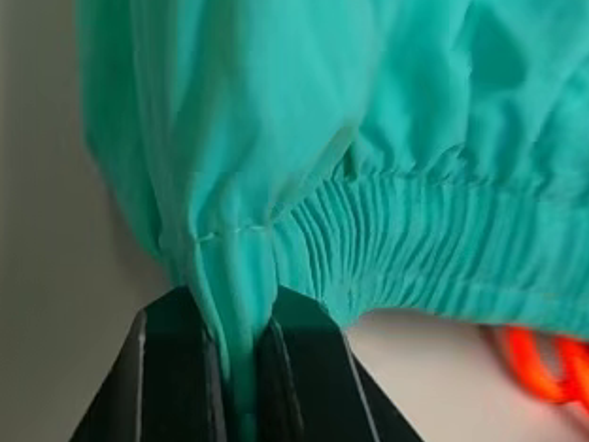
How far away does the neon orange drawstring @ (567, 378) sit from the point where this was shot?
Estimated at 17cm.
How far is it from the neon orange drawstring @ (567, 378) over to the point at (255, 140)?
About 11cm.
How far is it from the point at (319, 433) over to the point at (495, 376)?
About 10cm.
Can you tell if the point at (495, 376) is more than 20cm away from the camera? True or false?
False.
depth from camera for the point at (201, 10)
About 9cm.
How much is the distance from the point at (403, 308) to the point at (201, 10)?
Around 8cm.
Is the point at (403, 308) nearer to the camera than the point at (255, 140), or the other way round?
The point at (255, 140).
